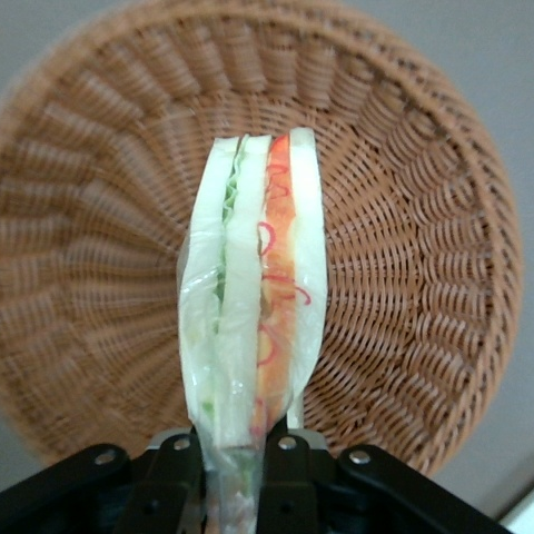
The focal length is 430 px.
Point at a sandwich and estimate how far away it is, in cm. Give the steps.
Pixel: (255, 313)
Opposite edges: (179, 330), (323, 330)
Span in pixels = 323 - 179 = 144 px
True span: about 4.5 cm
Distance from the camera = focal length * true span / span in pixels = 430 * 4.5 / 144 = 13.4 cm
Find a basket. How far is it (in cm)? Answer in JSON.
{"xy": [412, 277], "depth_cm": 25.9}
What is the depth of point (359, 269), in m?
0.257
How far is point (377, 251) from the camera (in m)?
0.254
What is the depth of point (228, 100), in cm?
24.4
